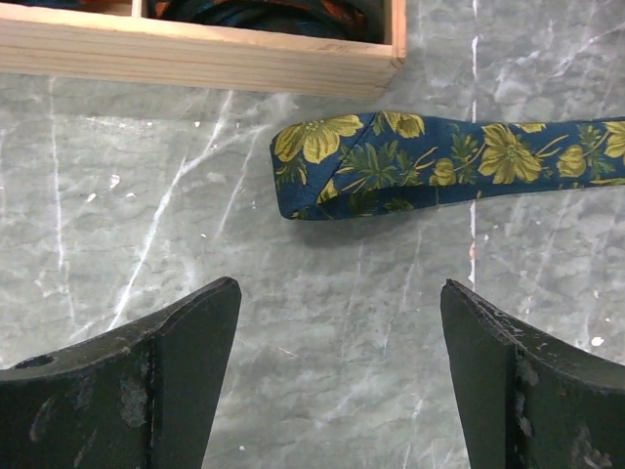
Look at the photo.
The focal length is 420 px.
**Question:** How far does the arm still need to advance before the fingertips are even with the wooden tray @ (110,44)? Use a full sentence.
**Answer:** The wooden tray @ (110,44) lies ahead of the gripper tips, along the gripper axis, by 9.2 cm.

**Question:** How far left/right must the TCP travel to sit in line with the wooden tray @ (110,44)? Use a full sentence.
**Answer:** Seen from the wrist camera, the wooden tray @ (110,44) is offset from the fingertips by 9.8 cm to the left.

